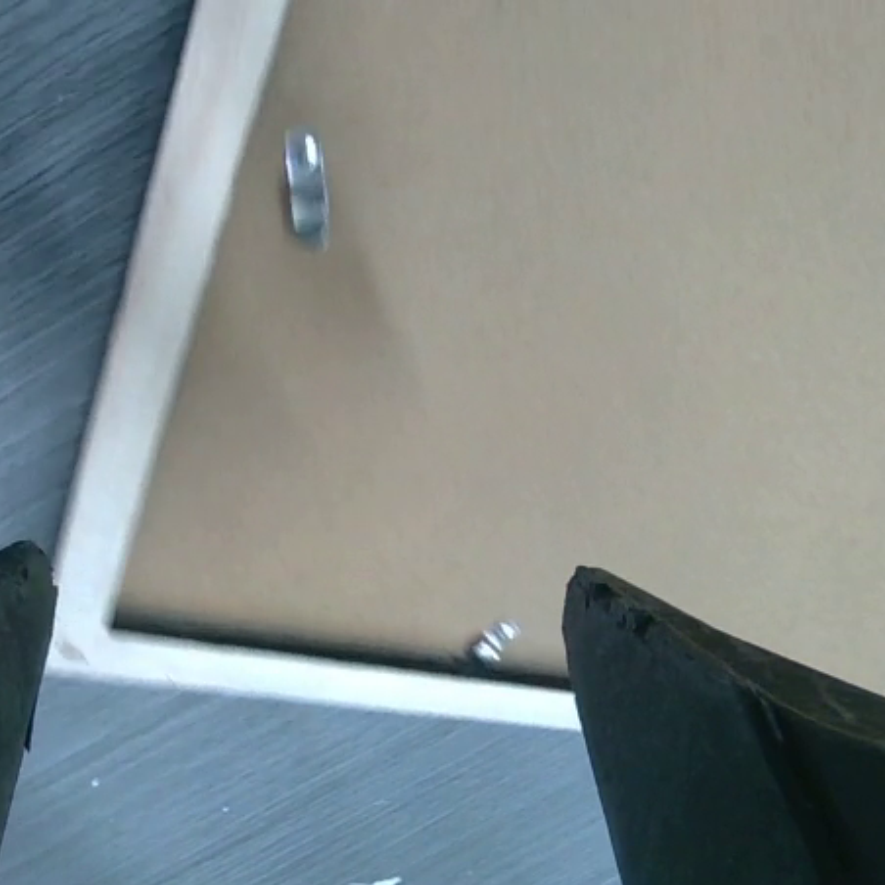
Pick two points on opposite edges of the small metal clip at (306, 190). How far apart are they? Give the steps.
Actual size ≈ 2.6 cm
Opposite edges: (300, 127), (313, 250)
Size in the image = √((313 - 300)² + (250 - 127)²) = 124 px
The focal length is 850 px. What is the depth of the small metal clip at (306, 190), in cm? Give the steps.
Distance = focal length × actual size / size in the image = 850 × 2.6 / 124 = 17.8 cm
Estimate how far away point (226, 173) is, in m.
0.178
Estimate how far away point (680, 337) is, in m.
0.221
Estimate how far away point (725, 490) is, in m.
0.249
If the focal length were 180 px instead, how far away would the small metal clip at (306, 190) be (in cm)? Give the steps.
Distance = focal length × actual size / size in the image = 180 × 2.6 / 124 = 3.8 cm
